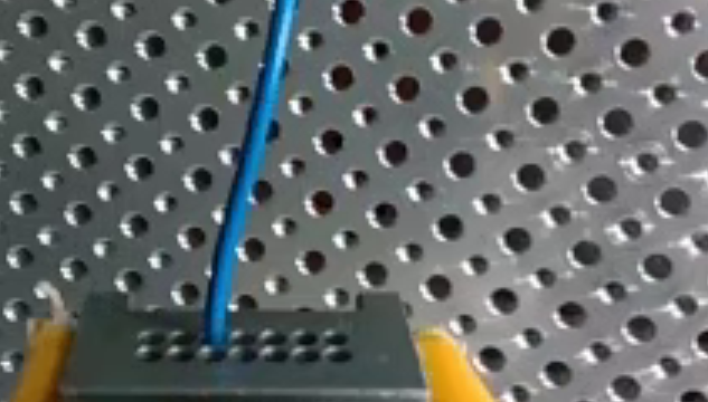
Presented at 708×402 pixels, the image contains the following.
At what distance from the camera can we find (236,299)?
0.333 metres

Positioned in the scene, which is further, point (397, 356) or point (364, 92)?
point (364, 92)

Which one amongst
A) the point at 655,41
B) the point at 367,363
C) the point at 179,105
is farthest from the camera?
the point at 179,105

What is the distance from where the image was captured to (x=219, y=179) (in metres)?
0.321

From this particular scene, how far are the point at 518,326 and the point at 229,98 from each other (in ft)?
0.375

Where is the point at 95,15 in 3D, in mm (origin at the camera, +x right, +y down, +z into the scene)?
(-81, -59, 312)

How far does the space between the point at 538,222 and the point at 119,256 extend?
0.136 meters

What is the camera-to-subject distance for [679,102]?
0.979ft

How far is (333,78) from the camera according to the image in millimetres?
313

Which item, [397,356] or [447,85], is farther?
[447,85]

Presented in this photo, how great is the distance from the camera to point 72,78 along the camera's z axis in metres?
0.318

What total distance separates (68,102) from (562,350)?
175 mm

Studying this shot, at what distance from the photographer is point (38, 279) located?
339 millimetres

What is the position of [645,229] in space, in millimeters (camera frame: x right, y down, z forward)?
(85, 8, 309)

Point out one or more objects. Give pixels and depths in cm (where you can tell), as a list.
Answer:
- thin blue cable (270, 65)
- perforated metal table (602, 118): 30.3 cm
- dark rectangular connector (246, 363): 11.8 cm

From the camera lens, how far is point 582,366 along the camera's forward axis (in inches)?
12.71

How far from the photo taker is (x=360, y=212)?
0.319 m

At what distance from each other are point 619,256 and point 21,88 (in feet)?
0.638
